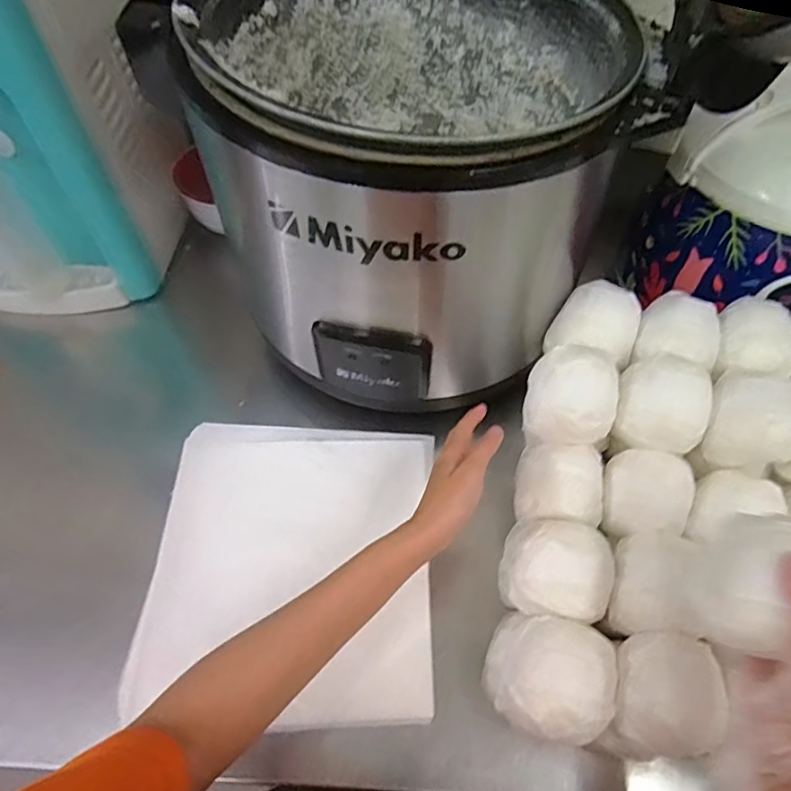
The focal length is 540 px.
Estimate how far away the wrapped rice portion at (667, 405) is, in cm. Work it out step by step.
Edges: (617, 406), (712, 406)
Physical span ≈ 8.5 cm
Apparent span = 712 - 617 = 95 px
Distance from the camera = focal length · physical span / apparent span = 540 · 8.5 / 95 = 48.3 cm
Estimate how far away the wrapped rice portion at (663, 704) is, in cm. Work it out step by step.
Edges: (599, 740), (723, 740)
Physical span ≈ 9.2 cm
Apparent span = 723 - 599 = 124 px
Distance from the camera = focal length · physical span / apparent span = 540 · 9.2 / 124 = 40.1 cm
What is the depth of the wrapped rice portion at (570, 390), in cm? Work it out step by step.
Edges: (570, 345), (570, 445)
Physical span ≈ 8.8 cm
Apparent span = 445 - 345 = 100 px
Distance from the camera = focal length · physical span / apparent span = 540 · 8.8 / 100 = 47.5 cm
